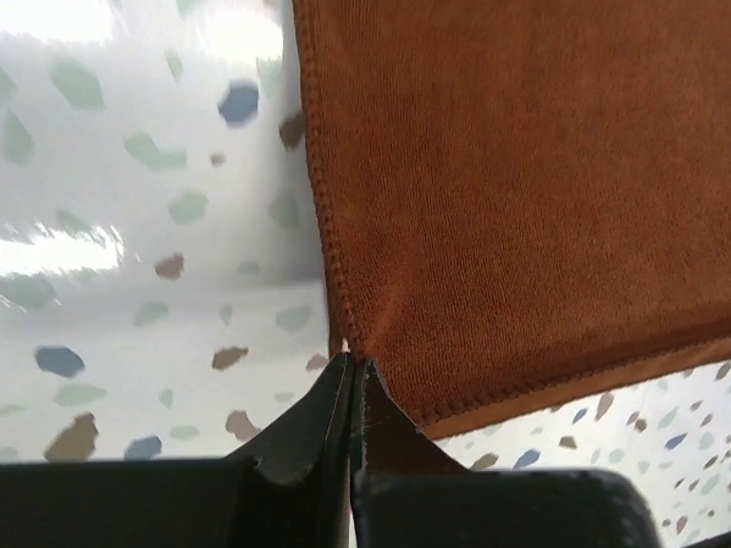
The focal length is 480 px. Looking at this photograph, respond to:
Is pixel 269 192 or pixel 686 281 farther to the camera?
pixel 686 281

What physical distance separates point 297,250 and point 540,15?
0.134 m

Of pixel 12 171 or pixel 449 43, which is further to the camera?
pixel 449 43

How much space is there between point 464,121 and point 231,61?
8.9 centimetres

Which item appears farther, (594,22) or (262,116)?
(594,22)

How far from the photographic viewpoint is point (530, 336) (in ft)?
0.727

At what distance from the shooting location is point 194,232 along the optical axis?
0.579 ft

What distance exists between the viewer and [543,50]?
191mm

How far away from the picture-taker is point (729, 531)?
1.349ft

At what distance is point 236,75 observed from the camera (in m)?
0.163

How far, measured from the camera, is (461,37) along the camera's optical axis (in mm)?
177

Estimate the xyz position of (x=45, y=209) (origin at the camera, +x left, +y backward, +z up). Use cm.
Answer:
(10.5, -15.9, 2.1)

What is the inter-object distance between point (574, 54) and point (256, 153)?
138 millimetres

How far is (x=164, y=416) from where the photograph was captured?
0.197m

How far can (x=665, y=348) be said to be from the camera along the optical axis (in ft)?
0.853

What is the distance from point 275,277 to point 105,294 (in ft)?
0.200

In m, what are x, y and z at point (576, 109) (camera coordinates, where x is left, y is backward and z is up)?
(-0.093, -0.206, 0.072)
